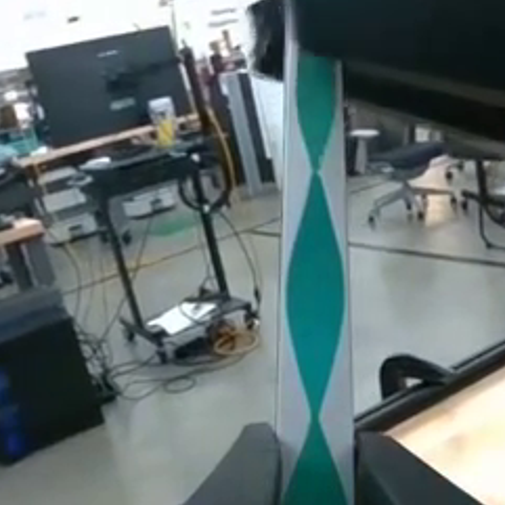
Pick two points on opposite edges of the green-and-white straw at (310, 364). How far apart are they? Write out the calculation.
Actual size ≈ 1.1 cm
Edges: (277, 364), (350, 364)
Size in pixels = 350 − 277 = 73 px
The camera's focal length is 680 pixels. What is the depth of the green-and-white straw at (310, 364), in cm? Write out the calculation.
Depth = focal length × actual size ÷ size in pixels = 680 × 1.1 ÷ 73 = 10.2 cm
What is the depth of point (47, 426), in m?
2.741
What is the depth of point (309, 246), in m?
0.099
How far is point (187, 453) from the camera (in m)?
2.494
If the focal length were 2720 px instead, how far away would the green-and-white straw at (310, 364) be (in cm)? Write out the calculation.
Depth = focal length × actual size ÷ size in pixels = 2720 × 1.1 ÷ 73 = 41.0 cm
